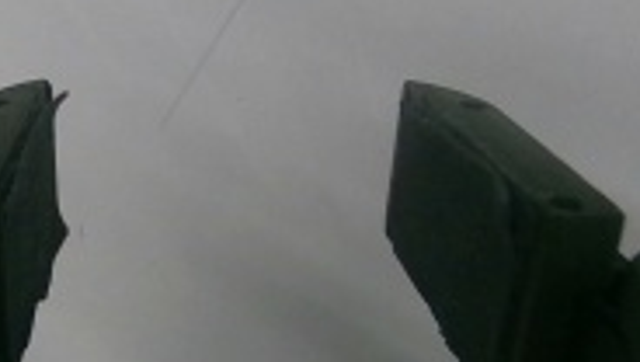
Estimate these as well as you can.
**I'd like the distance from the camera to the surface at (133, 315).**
149 mm

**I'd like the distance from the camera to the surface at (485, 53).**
166 mm

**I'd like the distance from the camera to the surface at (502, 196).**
82 mm

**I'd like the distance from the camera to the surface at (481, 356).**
87 mm

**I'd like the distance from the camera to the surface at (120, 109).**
165 mm

